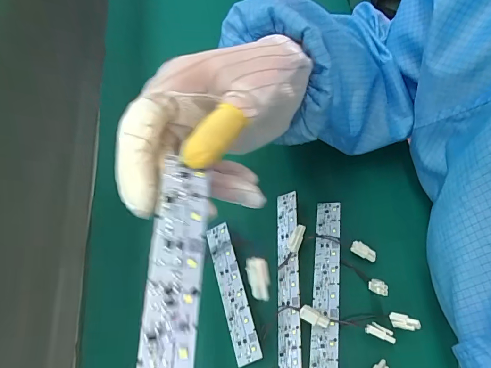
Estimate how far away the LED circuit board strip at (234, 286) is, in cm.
32.4
